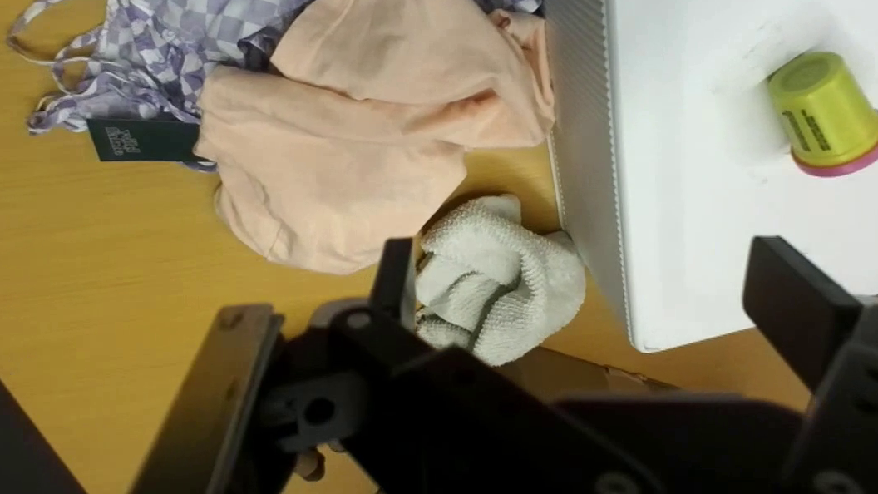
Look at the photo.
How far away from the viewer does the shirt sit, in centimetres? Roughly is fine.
about 42 centimeters
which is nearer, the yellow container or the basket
the yellow container
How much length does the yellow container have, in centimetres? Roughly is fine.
about 7 centimeters
